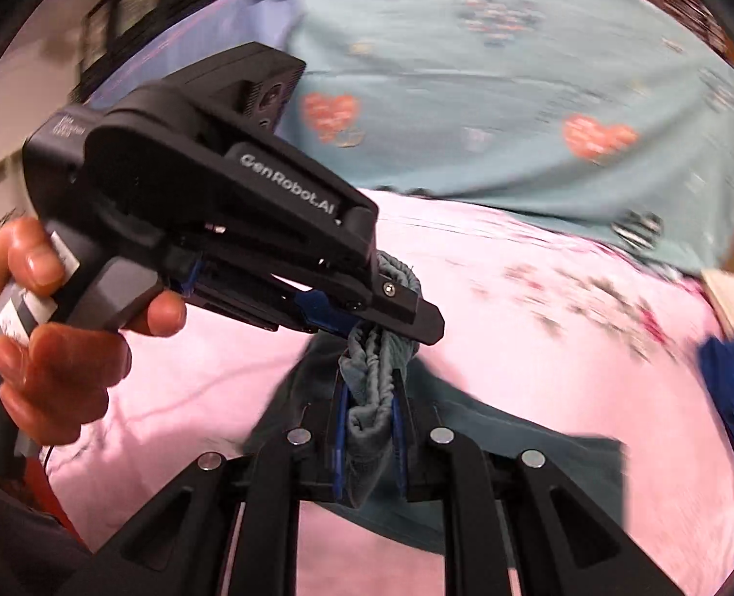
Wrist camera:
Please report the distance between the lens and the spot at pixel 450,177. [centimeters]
About 59 cm

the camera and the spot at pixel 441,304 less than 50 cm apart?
Yes

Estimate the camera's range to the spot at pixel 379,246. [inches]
About 20 in

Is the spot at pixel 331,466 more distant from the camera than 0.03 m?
Yes

